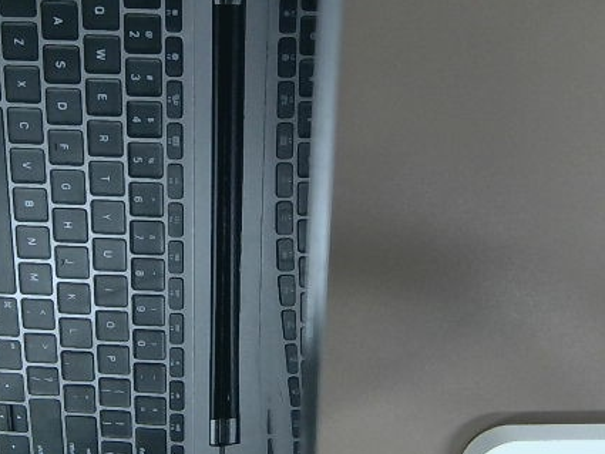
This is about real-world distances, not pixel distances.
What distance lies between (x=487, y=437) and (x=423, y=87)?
0.621ft

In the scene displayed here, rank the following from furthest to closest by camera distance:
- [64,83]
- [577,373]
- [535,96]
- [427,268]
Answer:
[577,373]
[427,268]
[535,96]
[64,83]

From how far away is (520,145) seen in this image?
0.312m

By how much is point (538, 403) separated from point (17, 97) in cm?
30.1

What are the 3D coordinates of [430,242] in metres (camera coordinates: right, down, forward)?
(0.061, 0.007, 0.323)

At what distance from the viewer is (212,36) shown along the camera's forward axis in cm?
28.3

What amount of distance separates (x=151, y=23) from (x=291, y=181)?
0.094 m

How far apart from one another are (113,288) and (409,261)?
14.3cm

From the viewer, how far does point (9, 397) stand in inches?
13.02

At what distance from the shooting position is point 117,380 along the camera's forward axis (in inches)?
12.97

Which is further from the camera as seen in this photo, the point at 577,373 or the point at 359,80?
the point at 577,373

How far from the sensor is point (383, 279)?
0.327 meters

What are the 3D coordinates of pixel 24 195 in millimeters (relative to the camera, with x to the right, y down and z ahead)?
(-129, -14, 298)

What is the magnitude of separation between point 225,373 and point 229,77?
0.146 m

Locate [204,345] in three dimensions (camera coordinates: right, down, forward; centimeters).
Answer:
(-4.8, 5.8, 32.6)

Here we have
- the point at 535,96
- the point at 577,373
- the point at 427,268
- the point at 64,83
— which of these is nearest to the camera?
the point at 64,83

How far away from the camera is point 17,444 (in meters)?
0.339

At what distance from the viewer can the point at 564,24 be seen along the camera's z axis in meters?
0.296

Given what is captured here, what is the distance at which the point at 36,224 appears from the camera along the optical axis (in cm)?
30.2

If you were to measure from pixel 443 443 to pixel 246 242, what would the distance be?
0.517 feet

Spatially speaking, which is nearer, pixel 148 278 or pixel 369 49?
pixel 369 49

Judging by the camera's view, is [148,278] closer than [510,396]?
Yes

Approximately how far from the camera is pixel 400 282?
32.9 cm
